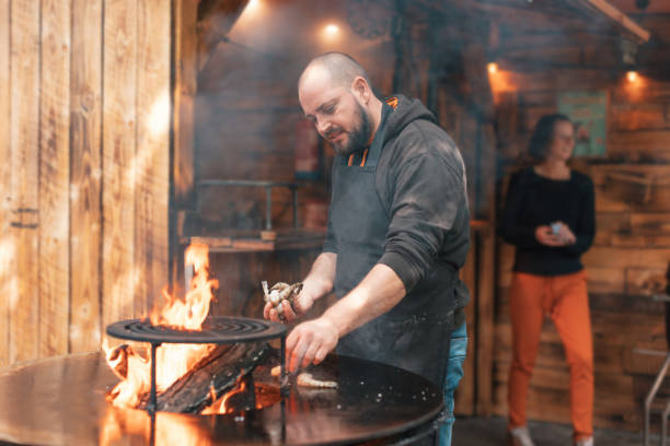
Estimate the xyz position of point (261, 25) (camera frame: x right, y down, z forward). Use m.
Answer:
(-0.56, -1.51, 5.84)

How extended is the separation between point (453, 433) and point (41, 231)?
3.22 m

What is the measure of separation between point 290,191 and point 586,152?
2.39 m

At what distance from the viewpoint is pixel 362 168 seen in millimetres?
2684

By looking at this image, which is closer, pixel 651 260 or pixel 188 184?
pixel 188 184

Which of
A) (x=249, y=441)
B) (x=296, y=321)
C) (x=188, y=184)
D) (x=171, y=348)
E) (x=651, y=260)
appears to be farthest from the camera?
(x=651, y=260)

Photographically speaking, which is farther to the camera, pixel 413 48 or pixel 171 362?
pixel 413 48

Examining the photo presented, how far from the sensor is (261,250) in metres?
4.09

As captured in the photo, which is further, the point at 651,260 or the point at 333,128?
the point at 651,260

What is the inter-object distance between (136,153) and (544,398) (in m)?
3.78

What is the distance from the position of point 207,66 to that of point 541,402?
150 inches

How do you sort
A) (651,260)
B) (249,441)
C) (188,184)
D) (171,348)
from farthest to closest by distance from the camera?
(651,260) → (188,184) → (171,348) → (249,441)

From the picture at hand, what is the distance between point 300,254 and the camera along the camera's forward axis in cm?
460

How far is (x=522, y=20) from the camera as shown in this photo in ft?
17.2

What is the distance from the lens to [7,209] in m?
3.83

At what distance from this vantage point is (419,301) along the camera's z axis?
2.58 meters

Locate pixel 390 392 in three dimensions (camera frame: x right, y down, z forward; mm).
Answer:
(155, 478, 2145)

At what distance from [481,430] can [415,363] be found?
3.30 meters

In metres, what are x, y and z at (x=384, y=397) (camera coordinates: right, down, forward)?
(0.14, 0.48, 2.10)

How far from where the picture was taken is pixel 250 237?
13.6 feet

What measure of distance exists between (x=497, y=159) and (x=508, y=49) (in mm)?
832

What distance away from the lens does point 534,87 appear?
18.9 feet

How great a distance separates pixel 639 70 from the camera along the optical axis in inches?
217
